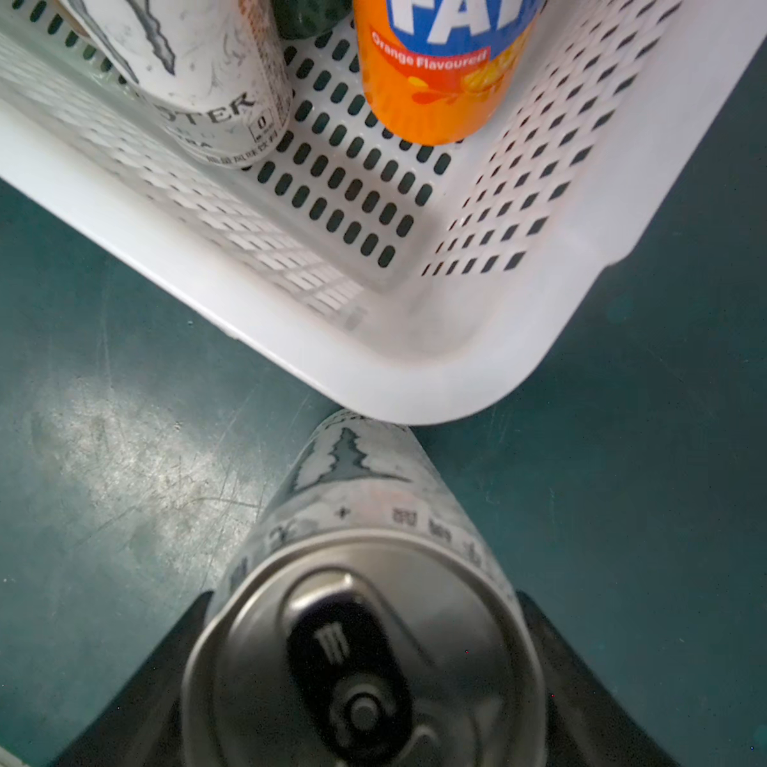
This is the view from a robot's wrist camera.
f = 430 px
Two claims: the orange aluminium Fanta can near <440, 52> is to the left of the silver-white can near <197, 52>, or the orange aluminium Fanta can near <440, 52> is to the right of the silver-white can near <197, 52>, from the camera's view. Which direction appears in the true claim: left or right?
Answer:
right
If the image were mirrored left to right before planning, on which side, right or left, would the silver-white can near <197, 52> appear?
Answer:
right
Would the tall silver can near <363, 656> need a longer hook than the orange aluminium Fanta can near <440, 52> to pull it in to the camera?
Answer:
no
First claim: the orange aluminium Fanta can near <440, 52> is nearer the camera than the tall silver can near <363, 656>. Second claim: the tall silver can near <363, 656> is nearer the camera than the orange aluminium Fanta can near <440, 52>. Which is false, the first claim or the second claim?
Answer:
the first claim
